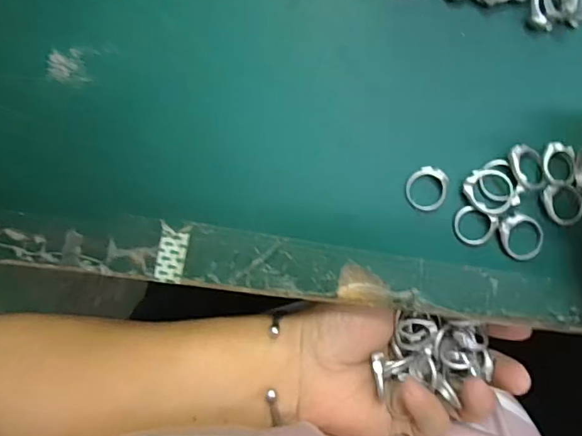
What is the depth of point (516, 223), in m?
0.232
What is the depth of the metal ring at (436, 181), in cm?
23.5
